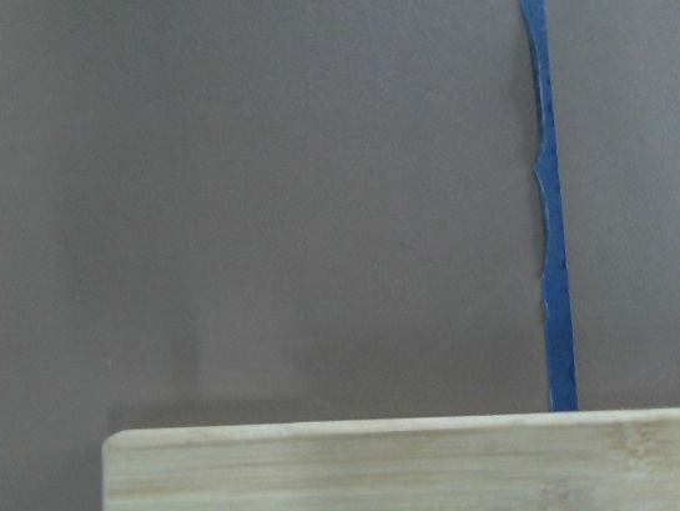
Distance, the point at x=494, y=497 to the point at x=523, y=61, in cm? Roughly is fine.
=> Roughly 16 centimeters.
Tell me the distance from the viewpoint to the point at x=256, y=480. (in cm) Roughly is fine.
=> 20 centimeters, roughly.
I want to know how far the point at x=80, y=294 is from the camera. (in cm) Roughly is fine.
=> Maybe 23 centimeters.
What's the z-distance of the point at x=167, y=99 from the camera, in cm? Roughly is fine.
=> Approximately 23 centimeters.
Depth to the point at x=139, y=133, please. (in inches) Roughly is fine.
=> About 9 inches.
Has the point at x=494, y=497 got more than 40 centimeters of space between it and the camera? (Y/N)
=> N
